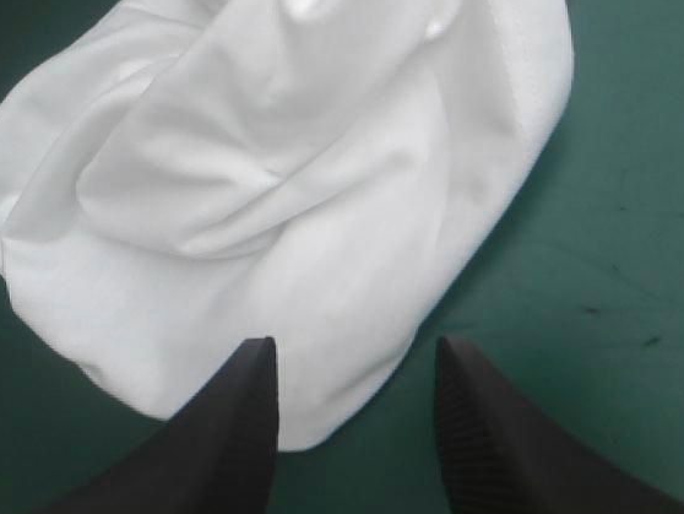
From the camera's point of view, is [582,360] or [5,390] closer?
[582,360]

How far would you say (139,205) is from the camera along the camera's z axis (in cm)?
22.7

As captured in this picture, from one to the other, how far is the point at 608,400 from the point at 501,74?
108 mm

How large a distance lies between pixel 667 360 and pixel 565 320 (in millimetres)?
31

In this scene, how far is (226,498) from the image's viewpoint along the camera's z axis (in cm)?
8.3

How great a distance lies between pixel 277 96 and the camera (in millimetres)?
191

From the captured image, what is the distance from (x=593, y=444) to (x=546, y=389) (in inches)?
0.82

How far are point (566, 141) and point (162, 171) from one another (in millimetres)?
143

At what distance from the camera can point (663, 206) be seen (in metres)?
0.199

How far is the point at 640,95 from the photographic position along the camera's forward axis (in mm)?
206

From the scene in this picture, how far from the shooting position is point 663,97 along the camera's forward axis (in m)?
0.204

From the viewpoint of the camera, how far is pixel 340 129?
0.204 meters

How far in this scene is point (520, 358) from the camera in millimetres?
205

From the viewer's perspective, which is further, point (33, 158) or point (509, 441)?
point (33, 158)

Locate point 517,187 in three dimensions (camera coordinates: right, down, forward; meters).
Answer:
(0.055, -0.022, 0.190)

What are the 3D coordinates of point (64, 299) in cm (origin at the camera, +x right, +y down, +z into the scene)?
(-11.0, 1.7, 24.4)

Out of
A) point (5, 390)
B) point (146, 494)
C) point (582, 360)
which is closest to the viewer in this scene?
point (146, 494)

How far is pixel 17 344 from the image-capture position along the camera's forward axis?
10.62 inches

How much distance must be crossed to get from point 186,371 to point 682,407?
0.550ft

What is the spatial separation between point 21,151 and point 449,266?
18.8 centimetres

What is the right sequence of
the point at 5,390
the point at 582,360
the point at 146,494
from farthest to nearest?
the point at 5,390, the point at 582,360, the point at 146,494

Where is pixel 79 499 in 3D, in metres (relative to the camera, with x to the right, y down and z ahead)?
(-0.029, 0.027, 0.070)

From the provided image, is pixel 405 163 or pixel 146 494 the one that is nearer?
pixel 146 494
